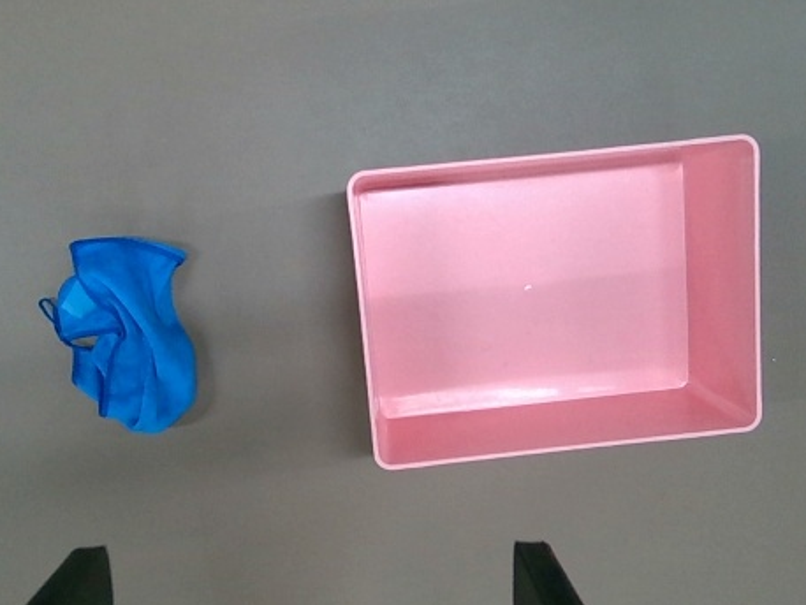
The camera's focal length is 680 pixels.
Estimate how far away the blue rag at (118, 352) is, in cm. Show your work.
Real size: about 17.1 cm
Edges: (108, 237), (125, 424)
Size in pixels = sqrt((125 - 108)^2 + (424 - 237)^2) = 188 px
Depth = focal length * real size / size in pixels = 680 * 17.1 / 188 = 61.9 cm
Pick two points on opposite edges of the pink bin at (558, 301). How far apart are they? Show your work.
Real size: about 33.3 cm
Edges: (362, 321), (758, 284)
Size in pixels = sqrt((758 - 362)^2 + (321 - 284)^2) = 398 px
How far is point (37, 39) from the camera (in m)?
0.594
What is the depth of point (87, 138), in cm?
60.9
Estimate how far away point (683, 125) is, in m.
0.614
